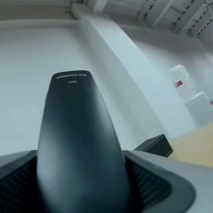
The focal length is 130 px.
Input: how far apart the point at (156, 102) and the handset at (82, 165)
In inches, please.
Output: approx 50.0 inches
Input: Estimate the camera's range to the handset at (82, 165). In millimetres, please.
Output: The handset at (82, 165) sits about 92 millimetres away.
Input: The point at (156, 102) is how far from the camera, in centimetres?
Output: It's roughly 126.2 centimetres from the lens.
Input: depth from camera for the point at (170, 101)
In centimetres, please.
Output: The point at (170, 101) sits about 135.0 centimetres away.
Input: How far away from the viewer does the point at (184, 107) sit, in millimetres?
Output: The point at (184, 107) sits about 1406 millimetres away.
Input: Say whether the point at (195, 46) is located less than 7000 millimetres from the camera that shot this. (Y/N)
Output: Y
